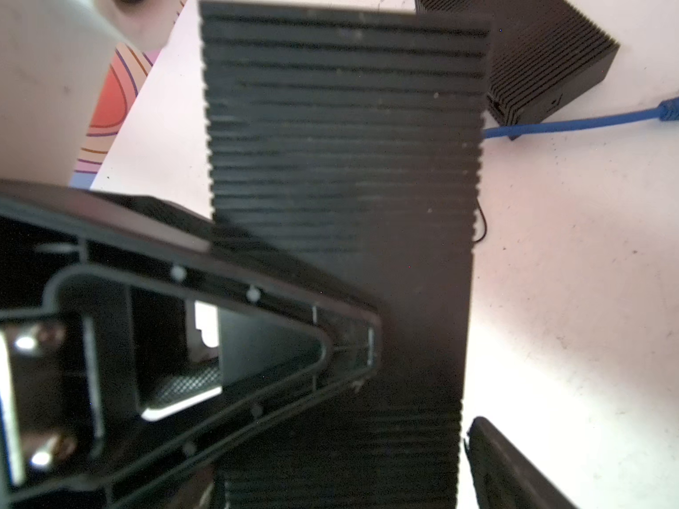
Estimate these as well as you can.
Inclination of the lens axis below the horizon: 63 deg
